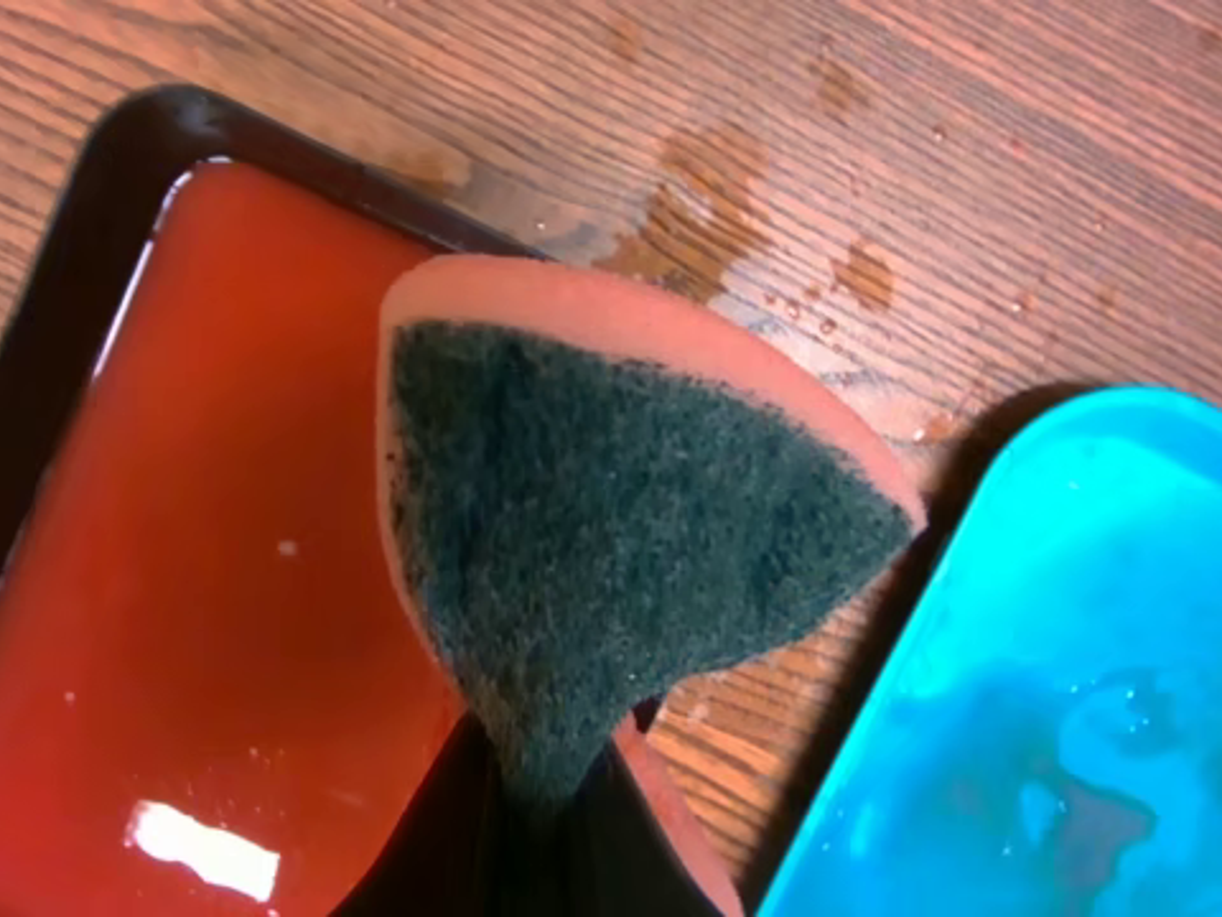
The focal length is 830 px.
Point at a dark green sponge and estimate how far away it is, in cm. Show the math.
Location: (640, 531)
Endpoints: (475, 323), (717, 667)
Size in pixels = √((717 - 475)² + (667 - 323)²) = 421 px
True size ≈ 3.9 cm
Distance from the camera = focal length × true size / size in pixels = 830 × 3.9 / 421 = 7.7 cm
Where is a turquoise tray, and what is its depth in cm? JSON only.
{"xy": [1088, 765], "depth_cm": 25.8}
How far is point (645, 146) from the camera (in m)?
0.24
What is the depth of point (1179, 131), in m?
0.24
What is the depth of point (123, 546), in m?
0.24
